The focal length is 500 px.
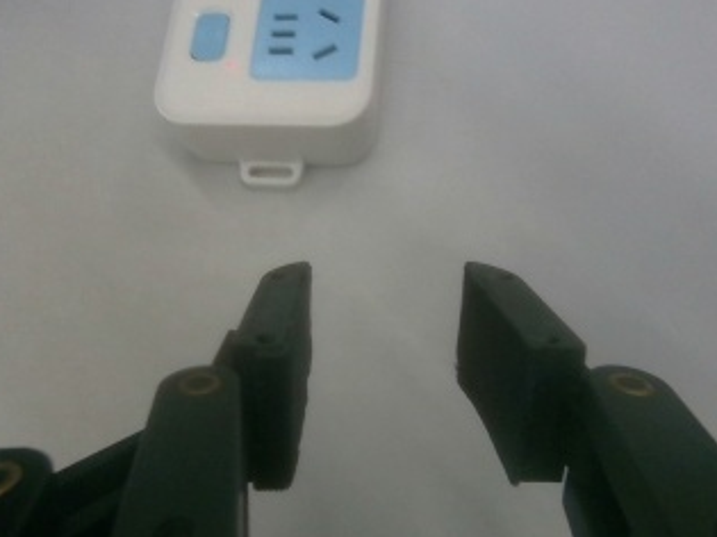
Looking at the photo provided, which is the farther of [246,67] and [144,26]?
[144,26]

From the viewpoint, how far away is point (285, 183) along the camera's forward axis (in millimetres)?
172

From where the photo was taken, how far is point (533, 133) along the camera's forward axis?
6.89 inches

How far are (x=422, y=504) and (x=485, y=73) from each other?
0.487 ft

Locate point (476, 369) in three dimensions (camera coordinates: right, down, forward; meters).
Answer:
(0.022, 0.019, 0.093)

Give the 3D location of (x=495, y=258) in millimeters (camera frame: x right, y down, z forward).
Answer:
(45, -3, 165)

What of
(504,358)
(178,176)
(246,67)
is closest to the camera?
(504,358)

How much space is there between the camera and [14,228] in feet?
0.593

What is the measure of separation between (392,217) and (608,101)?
87mm

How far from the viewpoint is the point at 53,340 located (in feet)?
0.552

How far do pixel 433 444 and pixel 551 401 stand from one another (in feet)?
0.280

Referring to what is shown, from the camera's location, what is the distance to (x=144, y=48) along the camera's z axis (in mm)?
198

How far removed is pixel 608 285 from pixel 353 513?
106 mm

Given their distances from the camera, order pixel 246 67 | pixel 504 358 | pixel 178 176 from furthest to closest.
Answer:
pixel 178 176 → pixel 246 67 → pixel 504 358

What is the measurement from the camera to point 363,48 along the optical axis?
0.155 m

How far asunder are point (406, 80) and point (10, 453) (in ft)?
0.547

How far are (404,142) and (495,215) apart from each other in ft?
0.136

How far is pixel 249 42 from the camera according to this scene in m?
0.160

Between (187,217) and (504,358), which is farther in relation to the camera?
(187,217)

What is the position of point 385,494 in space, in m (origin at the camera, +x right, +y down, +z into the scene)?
(0.008, 0.068, 0.148)

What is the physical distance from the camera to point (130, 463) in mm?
66

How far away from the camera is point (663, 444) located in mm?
59

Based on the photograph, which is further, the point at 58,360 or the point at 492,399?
the point at 58,360
